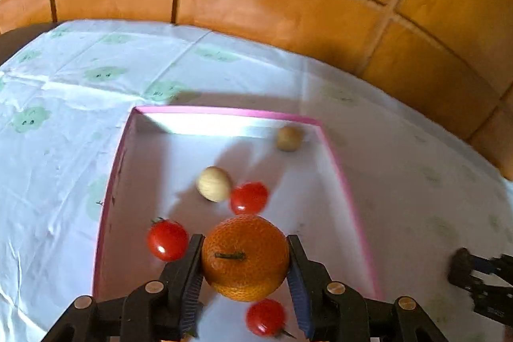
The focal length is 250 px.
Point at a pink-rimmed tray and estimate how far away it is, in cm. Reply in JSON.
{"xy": [341, 177], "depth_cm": 20.1}
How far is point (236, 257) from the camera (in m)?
0.090
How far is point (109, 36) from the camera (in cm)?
33.5
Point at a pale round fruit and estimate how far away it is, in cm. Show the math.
Location: (214, 183)
Edges: (198, 175), (230, 193)
Apparent size = √((230 - 198)² + (193 - 175)²) = 37 px
Actual size ≈ 2.7 cm
Distance = focal length · actual size / apparent size = 250 · 2.7 / 37 = 18.2 cm
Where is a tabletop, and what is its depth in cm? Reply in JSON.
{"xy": [47, 138], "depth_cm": 19.7}
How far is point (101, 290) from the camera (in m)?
0.119
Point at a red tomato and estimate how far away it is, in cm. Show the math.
Location: (249, 197)
Edges: (229, 198), (268, 197)
Apparent size = √((268 - 229)² + (198 - 197)²) = 39 px
Actual size ≈ 2.9 cm
Distance = focal length · actual size / apparent size = 250 · 2.9 / 39 = 18.6 cm
